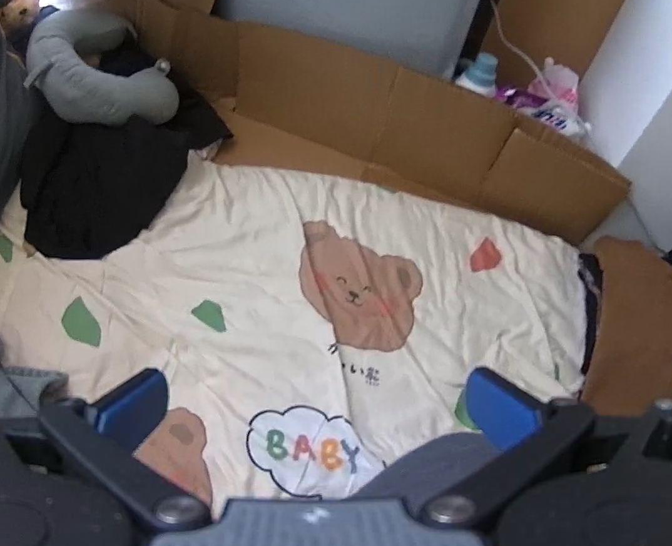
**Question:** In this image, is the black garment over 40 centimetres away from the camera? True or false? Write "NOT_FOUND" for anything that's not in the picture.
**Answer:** True.

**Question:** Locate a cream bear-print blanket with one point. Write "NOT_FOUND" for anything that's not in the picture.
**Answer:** <258, 274>

